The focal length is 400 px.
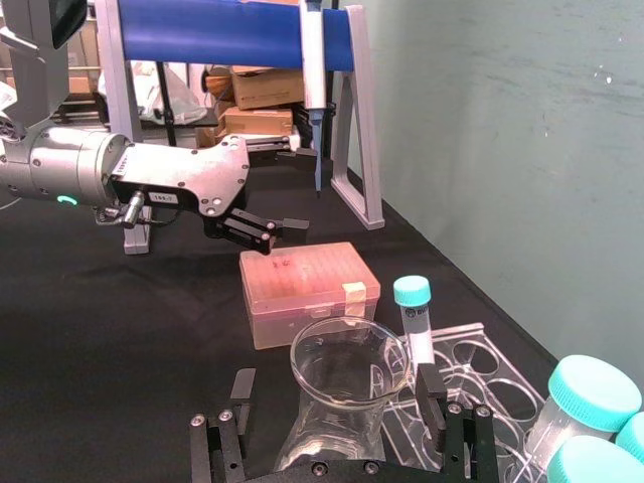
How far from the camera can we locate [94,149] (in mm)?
279

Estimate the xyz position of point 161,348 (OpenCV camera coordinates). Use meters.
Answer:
(-0.138, 0.092, 0.342)

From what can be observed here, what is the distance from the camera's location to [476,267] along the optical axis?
1.008 m

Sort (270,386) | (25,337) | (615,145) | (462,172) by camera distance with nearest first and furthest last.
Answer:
(270,386) < (25,337) < (615,145) < (462,172)

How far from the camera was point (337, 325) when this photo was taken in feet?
0.541

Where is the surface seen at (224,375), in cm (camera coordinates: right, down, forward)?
(-7.8, 10.8, 32.2)

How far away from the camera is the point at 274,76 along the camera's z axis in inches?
68.39

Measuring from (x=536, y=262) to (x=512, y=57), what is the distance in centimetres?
42.9

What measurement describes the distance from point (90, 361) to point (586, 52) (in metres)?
0.847

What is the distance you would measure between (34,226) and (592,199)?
86.3 centimetres

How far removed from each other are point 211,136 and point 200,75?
2.077 ft

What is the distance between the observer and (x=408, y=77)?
3.956 ft

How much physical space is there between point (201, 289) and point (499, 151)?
0.749m

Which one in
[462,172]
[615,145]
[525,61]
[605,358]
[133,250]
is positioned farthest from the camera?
[462,172]

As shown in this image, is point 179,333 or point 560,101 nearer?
point 179,333

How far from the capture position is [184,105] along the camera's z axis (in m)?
1.188

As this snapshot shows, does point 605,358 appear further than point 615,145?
Yes

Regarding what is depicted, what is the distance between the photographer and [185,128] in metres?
1.177

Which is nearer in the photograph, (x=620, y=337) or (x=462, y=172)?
(x=620, y=337)

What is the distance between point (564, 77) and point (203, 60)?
646mm

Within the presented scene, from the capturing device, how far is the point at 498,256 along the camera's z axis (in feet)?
3.043

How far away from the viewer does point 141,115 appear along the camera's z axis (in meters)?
1.089

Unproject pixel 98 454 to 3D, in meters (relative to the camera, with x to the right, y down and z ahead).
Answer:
(-0.147, 0.140, 0.260)
